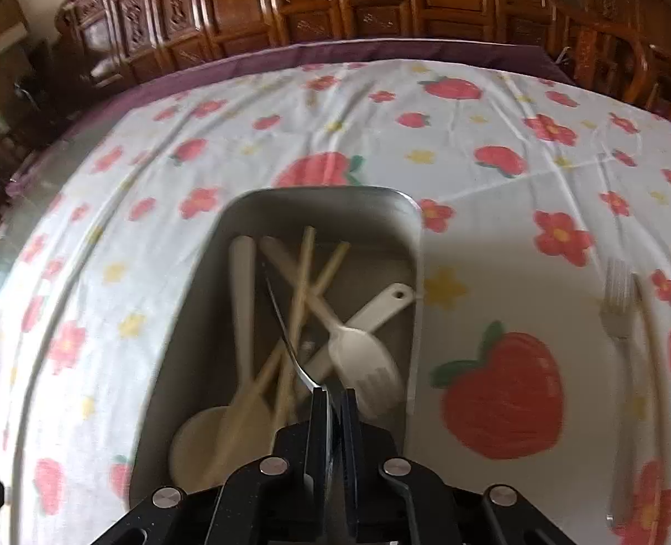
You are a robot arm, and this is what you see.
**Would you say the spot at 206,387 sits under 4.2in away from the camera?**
no

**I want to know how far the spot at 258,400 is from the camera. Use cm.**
around 16.4cm

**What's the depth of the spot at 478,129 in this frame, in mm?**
around 316mm

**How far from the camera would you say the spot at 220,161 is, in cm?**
around 34.2cm

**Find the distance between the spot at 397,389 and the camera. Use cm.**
around 15.9cm

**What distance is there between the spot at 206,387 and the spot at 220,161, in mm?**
around 252mm

